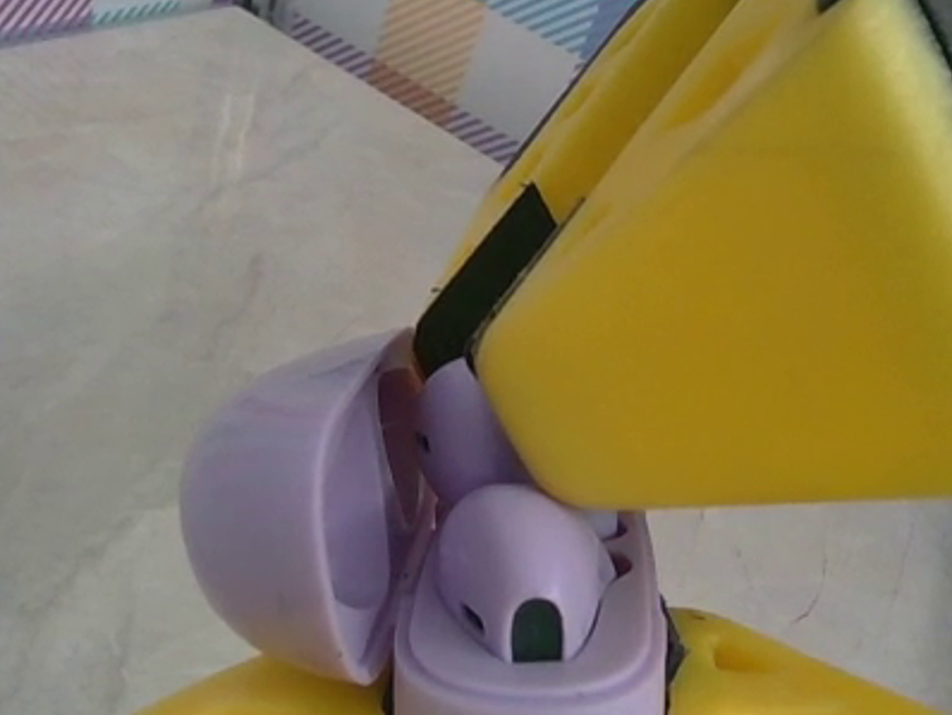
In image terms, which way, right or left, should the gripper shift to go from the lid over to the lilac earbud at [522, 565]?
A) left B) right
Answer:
B
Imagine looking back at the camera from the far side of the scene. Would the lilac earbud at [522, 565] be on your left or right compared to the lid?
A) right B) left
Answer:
B
